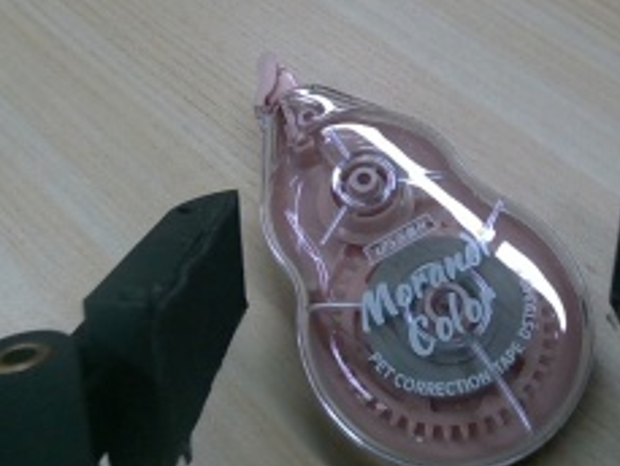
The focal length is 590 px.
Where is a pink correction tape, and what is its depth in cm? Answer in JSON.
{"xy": [445, 318], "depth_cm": 9.1}
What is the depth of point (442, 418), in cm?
9.9
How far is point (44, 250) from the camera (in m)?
0.122
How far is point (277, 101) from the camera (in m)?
0.125
